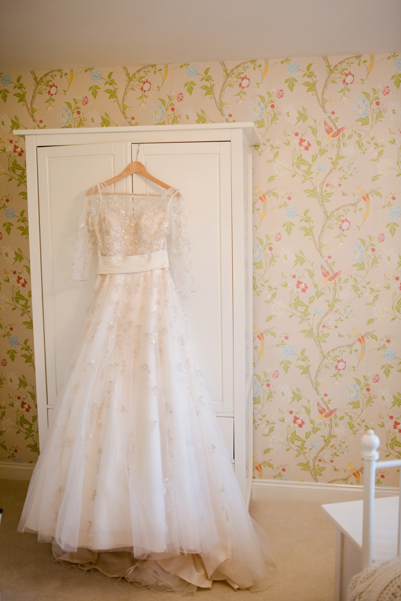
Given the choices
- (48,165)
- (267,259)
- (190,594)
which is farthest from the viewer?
(267,259)

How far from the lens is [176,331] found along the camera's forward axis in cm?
206

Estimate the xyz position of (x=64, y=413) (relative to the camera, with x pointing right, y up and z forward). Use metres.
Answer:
(-0.61, -0.51, 1.98)

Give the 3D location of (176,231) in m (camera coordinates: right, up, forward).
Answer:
(-0.12, 0.34, 2.16)

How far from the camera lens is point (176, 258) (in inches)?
85.2

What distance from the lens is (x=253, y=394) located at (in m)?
2.73

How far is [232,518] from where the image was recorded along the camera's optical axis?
1961mm

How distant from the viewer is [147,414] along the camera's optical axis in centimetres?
188

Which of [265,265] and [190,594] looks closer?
[190,594]

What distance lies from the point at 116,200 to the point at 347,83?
1502mm

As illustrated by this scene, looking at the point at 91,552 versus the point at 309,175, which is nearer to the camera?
the point at 91,552

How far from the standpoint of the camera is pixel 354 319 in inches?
103

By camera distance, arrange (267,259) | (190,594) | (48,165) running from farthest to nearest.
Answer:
(267,259) → (48,165) → (190,594)

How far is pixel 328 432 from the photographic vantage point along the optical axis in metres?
2.68

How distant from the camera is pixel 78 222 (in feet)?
7.34

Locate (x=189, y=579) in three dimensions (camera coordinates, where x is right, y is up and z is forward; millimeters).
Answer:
(-46, -1219, 1913)

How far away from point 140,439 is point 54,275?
3.21 ft

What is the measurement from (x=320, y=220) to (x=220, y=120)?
0.85m

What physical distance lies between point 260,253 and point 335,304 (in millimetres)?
538

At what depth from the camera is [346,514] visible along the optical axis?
146 cm

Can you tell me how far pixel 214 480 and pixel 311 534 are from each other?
0.83 metres

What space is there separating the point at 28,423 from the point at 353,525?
230 cm

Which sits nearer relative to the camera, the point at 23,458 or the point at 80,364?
the point at 80,364
